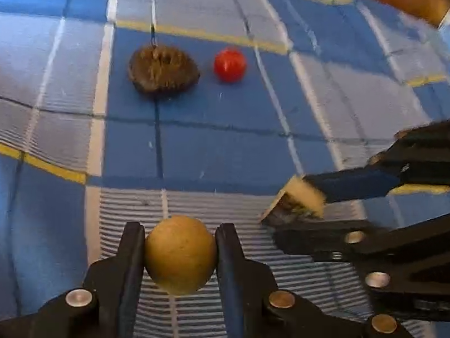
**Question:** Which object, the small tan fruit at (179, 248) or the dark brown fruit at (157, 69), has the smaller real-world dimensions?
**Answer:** the small tan fruit

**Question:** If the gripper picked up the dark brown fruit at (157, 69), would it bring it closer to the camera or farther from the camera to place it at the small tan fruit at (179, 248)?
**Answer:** closer

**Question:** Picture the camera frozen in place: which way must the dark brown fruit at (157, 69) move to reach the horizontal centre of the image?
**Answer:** right

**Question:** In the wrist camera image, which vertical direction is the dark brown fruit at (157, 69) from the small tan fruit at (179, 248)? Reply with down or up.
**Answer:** up

